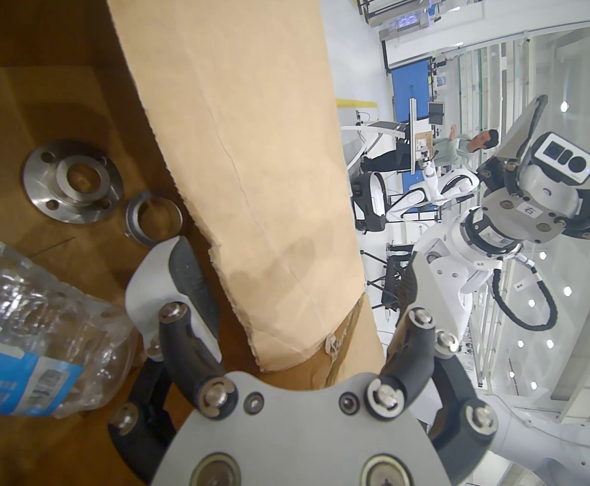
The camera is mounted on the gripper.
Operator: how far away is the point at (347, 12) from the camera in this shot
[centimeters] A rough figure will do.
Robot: 286 centimeters.
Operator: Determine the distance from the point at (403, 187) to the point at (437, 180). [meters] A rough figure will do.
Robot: 3.97 meters.
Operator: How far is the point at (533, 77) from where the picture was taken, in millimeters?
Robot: 4979 millimeters.
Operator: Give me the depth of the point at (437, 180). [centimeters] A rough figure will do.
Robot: 219 centimeters.
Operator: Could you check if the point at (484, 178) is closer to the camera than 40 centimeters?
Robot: Yep.
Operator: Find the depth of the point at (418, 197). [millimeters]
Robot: 2441 millimeters.
